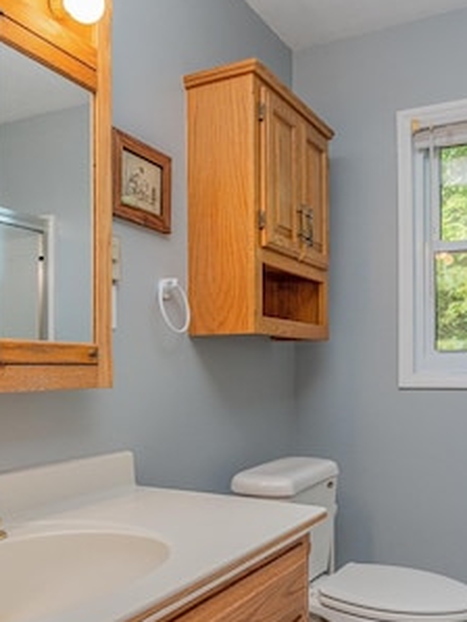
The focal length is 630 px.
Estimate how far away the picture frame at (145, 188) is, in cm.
164.9
